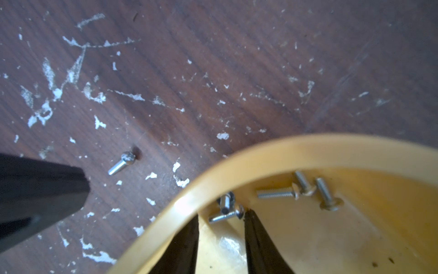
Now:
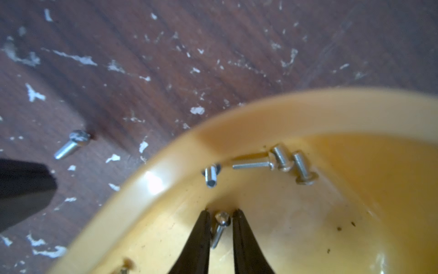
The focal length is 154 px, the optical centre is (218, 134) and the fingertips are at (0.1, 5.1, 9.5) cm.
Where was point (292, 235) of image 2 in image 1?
[319, 267]
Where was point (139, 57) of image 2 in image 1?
[177, 93]
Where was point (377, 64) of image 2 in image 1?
[400, 91]
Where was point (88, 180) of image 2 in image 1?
[130, 194]
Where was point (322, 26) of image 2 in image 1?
[337, 59]
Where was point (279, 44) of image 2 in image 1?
[296, 77]
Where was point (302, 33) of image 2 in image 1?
[318, 67]
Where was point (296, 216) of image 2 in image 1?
[323, 246]
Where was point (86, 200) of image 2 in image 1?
[127, 211]
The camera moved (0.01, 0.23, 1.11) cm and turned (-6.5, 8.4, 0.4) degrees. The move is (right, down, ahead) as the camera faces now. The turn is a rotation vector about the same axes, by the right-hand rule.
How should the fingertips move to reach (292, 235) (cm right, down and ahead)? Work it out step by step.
In image 1: (319, 267)
Lens distortion: small
With the camera's turn undone = (319, 267) rotated by (6.5, -8.4, -0.4) degrees = (284, 230)
Disparity in x = 284 - 292 = -8 px, too small to triangulate
Depth ≈ 9.7 cm
Right of the camera ≈ 4.6 cm
Down from the camera ≈ 5.9 cm
From the fingertips = (right, down, depth) - fingertips = (4.6, 5.9, 9.7) - (0.1, 5.1, 9.5) = (4.5, 0.8, 0.2) cm
Between the fingers? maybe
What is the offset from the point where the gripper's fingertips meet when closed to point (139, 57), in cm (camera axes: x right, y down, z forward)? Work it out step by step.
In image 1: (177, 93)
Lens distortion: small, but non-square pixels can throw off triangulation
Depth ≈ 8.2 cm
Right of the camera ≈ -4.2 cm
Down from the camera ≈ -3.8 cm
From the fingertips = (right, down, depth) - fingertips = (-4.2, -3.8, 8.2) - (0.1, 5.1, 9.5) = (-4.3, -8.9, -1.3) cm
Between the fingers? no
